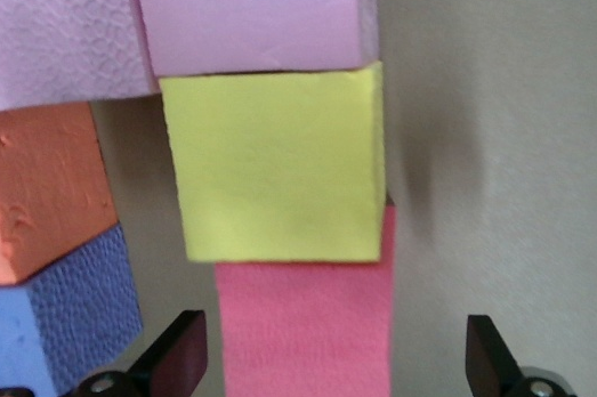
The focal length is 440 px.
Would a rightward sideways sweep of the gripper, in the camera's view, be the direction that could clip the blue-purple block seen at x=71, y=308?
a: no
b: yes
a
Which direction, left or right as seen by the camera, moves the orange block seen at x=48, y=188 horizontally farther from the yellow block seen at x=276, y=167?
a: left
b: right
a
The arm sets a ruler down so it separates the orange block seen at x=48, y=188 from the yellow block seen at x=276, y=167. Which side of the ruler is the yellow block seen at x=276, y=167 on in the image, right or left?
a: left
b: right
b
